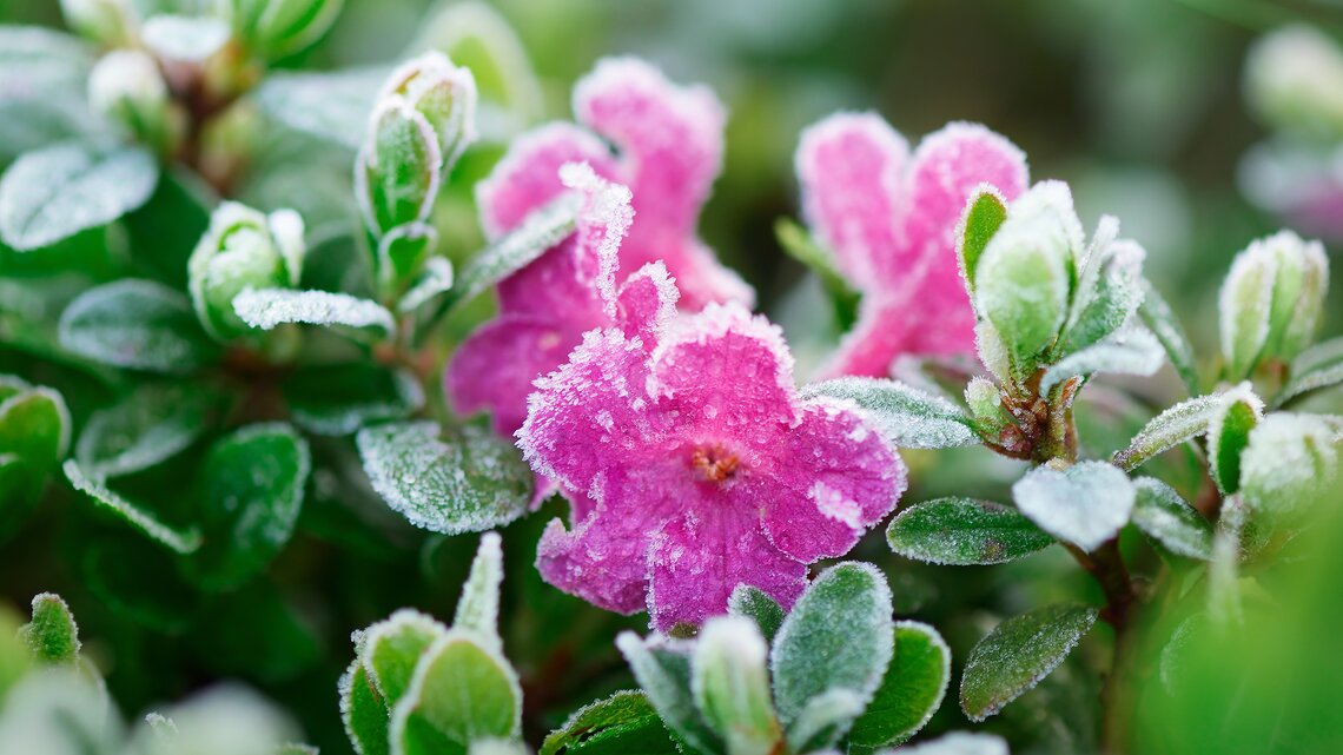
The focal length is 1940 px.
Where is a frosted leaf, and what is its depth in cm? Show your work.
Location: (901, 411)
Opposite edges: (804, 385), (978, 439)
Apparent size = sqrt((978 - 804)**2 + (439 - 385)**2) = 182 px
True size ~ 1.2 cm
Depth = focal length * true size / apparent size = 1940 * 1.2 / 182 = 12.8 cm
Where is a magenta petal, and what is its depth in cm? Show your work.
Location: (853, 190)
Opposite edges: (845, 113), (865, 289)
Apparent size = sqrt((865 - 845)**2 + (289 - 113)**2) = 177 px
True size ~ 1.4 cm
Depth = focal length * true size / apparent size = 1940 * 1.4 / 177 = 15.3 cm
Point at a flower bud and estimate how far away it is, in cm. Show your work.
Location: (1030, 273)
Opposite edges: (1013, 372), (1047, 181)
Apparent size = sqrt((1047 - 1013)**2 + (372 - 181)**2) = 194 px
True size ~ 1.2 cm
Depth = focal length * true size / apparent size = 1940 * 1.2 / 194 = 12.0 cm
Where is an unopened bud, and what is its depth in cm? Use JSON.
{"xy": [242, 262], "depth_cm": 13.6}
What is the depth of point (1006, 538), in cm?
12.7
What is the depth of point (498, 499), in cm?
13.1
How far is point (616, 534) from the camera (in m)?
0.128
